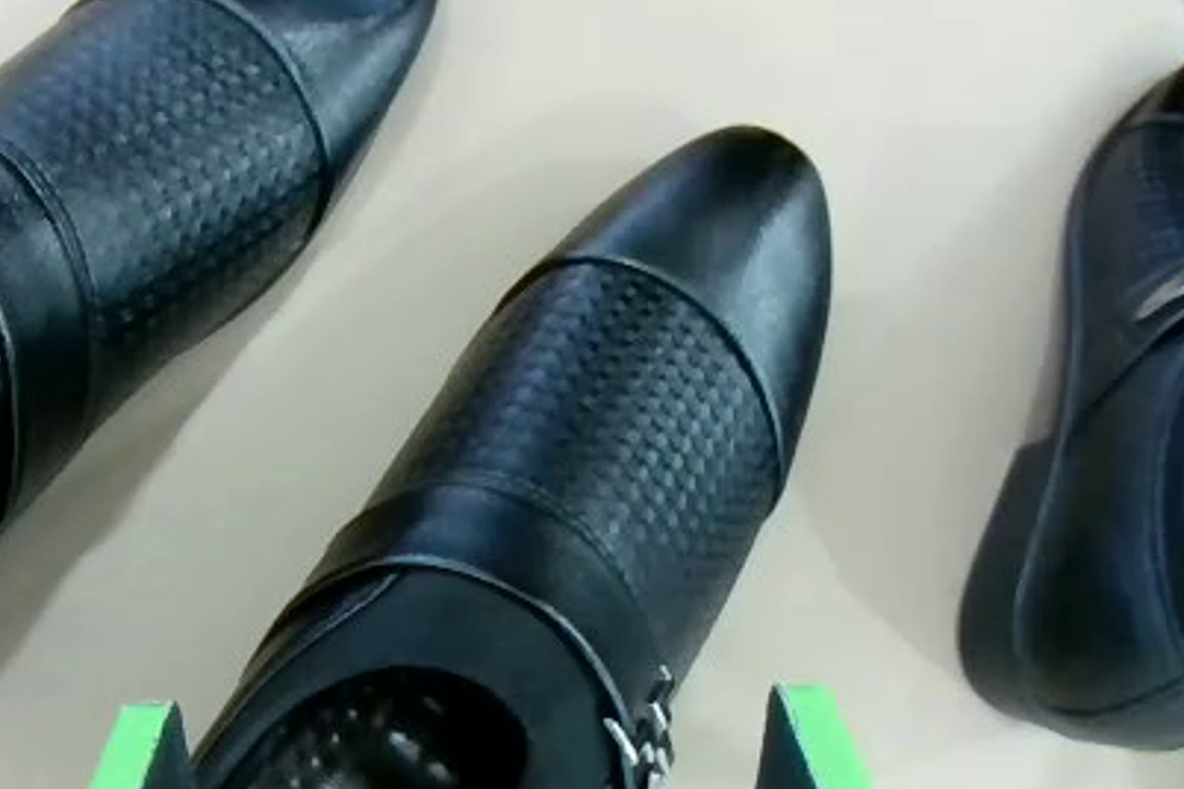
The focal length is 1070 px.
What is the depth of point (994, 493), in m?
0.285
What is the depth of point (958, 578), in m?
0.280
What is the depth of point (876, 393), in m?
0.284
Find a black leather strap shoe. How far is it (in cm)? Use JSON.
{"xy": [437, 752], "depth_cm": 17.1}
